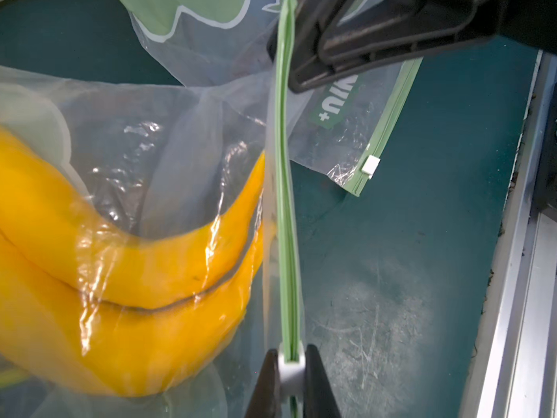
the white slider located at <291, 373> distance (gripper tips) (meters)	0.015
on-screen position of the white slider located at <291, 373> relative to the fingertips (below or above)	below
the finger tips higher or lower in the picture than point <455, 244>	lower
